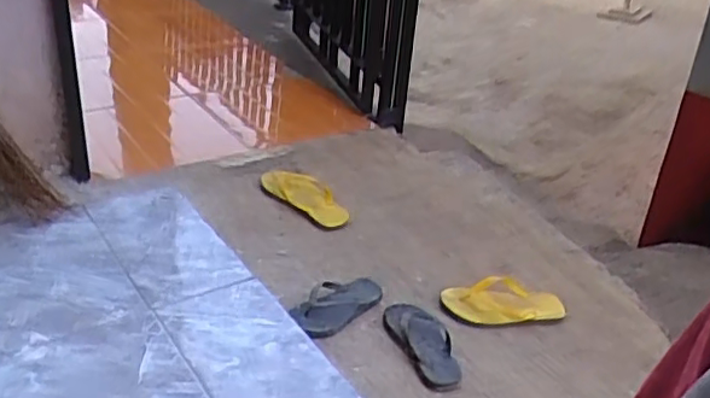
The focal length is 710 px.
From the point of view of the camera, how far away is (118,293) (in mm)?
1267

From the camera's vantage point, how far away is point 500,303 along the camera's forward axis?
4.523ft

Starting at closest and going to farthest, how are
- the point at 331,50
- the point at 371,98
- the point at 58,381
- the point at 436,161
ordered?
the point at 58,381
the point at 436,161
the point at 371,98
the point at 331,50

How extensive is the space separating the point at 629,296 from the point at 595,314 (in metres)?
0.126

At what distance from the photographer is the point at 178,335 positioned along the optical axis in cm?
117.5

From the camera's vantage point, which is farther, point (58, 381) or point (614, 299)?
point (614, 299)

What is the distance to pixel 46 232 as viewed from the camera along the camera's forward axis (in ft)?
4.658

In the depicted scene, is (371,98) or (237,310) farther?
(371,98)

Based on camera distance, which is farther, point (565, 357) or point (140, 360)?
point (565, 357)

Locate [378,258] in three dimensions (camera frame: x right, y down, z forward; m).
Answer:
(0.049, 0.123, 1.469)

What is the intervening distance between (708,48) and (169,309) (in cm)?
227.7

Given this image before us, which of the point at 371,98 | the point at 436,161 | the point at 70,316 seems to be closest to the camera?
the point at 70,316

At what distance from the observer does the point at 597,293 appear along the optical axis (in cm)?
147.3

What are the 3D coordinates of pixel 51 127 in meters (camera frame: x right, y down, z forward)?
(-0.649, -0.154, 1.523)

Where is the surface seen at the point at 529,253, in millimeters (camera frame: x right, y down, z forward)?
(388, 122, 1583)

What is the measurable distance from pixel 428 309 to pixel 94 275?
617 millimetres

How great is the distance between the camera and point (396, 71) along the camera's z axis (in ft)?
6.824

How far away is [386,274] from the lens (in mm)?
1445

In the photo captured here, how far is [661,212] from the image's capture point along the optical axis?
2705 mm

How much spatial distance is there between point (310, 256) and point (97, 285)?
415 millimetres

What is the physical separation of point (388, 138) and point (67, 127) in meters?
0.867

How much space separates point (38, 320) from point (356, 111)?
1.183 meters

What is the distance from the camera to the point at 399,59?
6.736 feet
